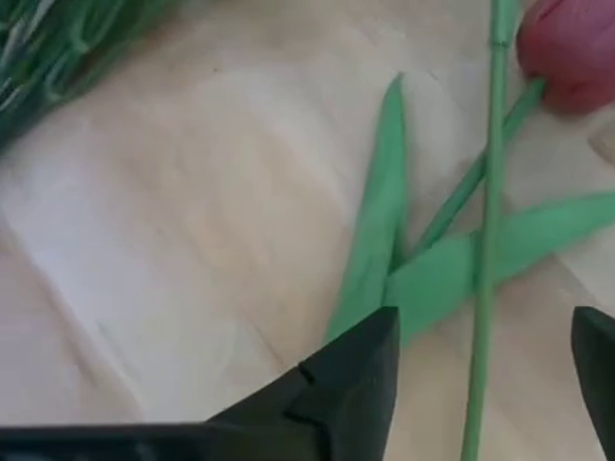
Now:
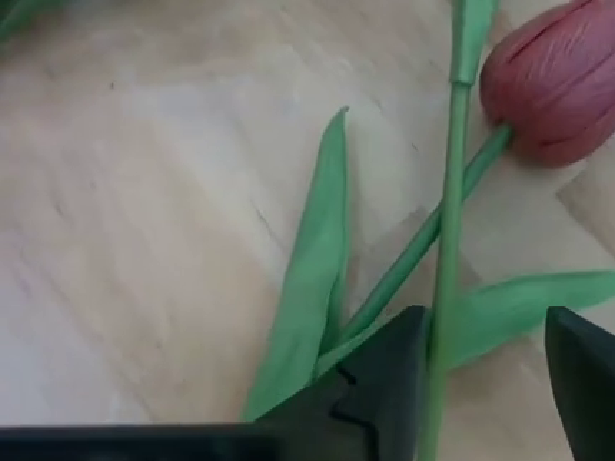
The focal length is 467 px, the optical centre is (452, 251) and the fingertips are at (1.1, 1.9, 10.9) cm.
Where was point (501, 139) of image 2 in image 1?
[535, 91]
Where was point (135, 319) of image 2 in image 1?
[244, 256]
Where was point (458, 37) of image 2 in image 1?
[495, 3]
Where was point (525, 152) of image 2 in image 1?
[557, 100]
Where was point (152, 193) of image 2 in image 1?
[251, 155]
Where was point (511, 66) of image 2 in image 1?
[542, 24]
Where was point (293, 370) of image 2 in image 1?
[364, 294]
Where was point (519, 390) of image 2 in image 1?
[555, 308]
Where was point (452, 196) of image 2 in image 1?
[495, 143]
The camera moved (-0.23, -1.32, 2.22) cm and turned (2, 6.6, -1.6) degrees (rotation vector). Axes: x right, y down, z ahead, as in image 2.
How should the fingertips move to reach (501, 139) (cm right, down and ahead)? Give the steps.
In image 1: (535, 91)
Lens distortion: small
Corrected for the turn = (535, 91) rotated by (-2, -6.6, 1.6) degrees = (484, 113)
Parallax in y = 113 - 139 = -26 px
Pixels from centre = 113 - 251 = -138 px
Depth = (focal length * move down - pixels from centre * move ahead) / parallax = (467 * (-1.32) - (-138) * 2.22) / (-26) = (-616.44 - (-306.36)) / (-26) = -310.08 / (-26) = 11.9 cm
Right of the camera = (x - centre x) * depth / focal length = (501 - 452) * 11.9 / 467 = 1.2 cm
Down from the camera = (y - centre y) * depth / focal length = (139 - 251) * 11.9 / 467 = -2.9 cm
From the fingertips = (right, down, depth) - fingertips = (1.2, -2.9, 11.9) - (1.1, 1.9, 10.9) = (0.1, -4.8, 1.0) cm
Between the fingers? no
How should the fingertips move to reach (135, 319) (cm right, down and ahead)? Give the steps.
In image 1: (244, 256)
Lens distortion: small
Corrected for the turn = (244, 256) rotated by (-2, -6.6, 1.6) degrees = (175, 266)
Parallax in y = 266 - 319 = -53 px
Pixels from centre = 266 - 251 = 15 px
Depth = (focal length * move down - pixels from centre * move ahead) / parallax = (467 * (-1.32) - 15 * 2.22) / (-53) = (-616.44 - 33.3) / (-53) = -649.74 / (-53) = 12.3 cm
Right of the camera = (x - centre x) * depth / focal length = (135 - 452) * 12.3 / 467 = -8.3 cm
Down from the camera = (y - centre y) * depth / focal length = (319 - 251) * 12.3 / 467 = 1.8 cm
From the fingertips = (right, down, depth) - fingertips = (-8.3, 1.8, 12.3) - (1.1, 1.9, 10.9) = (-9.4, -0.1, 1.4) cm
Between the fingers? no
